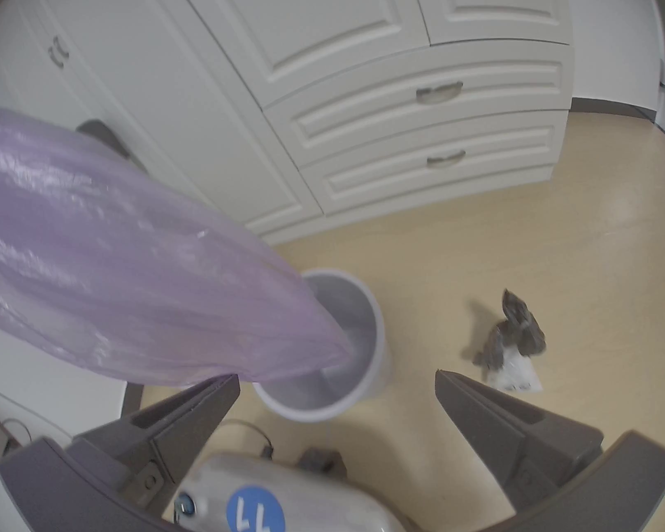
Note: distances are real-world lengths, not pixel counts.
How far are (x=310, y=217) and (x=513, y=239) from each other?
24.79 inches

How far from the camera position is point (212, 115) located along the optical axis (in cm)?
42.3

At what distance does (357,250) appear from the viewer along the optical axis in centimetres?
67.0

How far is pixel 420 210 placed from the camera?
654 mm

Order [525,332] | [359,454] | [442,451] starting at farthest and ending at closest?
[359,454], [442,451], [525,332]

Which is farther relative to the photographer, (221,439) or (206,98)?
(221,439)

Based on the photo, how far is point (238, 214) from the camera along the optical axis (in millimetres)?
708

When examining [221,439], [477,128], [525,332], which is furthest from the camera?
[221,439]

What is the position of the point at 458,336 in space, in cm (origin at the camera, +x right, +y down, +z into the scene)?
(28.0, 15.5, 42.1)

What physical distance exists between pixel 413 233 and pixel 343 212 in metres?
0.236

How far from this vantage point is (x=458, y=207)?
23.62 inches

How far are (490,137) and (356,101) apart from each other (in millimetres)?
363

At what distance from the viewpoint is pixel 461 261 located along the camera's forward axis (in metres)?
0.509

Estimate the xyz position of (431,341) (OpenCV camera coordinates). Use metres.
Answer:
(0.224, 0.170, 0.440)

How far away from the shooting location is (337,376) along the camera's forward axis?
48.2cm

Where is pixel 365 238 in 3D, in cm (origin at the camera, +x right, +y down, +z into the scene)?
(10.6, -8.9, 68.5)

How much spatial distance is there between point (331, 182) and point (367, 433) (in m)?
0.645

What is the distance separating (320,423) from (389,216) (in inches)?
25.02

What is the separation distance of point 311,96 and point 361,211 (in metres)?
0.386

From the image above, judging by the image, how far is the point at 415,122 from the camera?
0.438 metres

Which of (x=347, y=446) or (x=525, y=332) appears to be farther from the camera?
(x=347, y=446)

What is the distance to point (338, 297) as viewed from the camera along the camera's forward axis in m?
0.401
